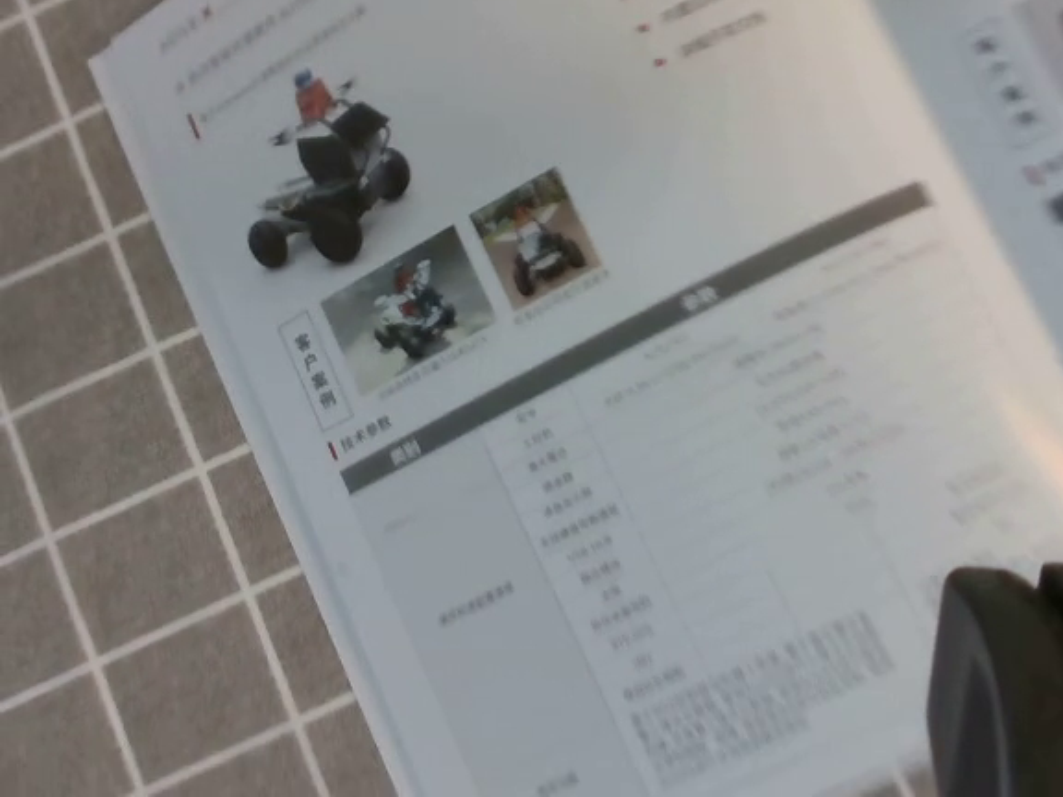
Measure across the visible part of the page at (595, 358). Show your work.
Physical size ≈ 22.2 cm
Opposite edges: (275, 495), (969, 200)
Size in pixels = √((969 - 275)² + (495 - 200)²) = 754 px
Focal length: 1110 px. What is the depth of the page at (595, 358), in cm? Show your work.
Depth = focal length × physical size / size in pixels = 1110 × 22.2 / 754 = 32.7 cm
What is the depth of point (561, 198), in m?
0.323
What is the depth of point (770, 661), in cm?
31.5
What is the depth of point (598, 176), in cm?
32.1
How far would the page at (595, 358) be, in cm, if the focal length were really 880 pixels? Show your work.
Depth = focal length × physical size / size in pixels = 880 × 22.2 / 754 = 25.9 cm
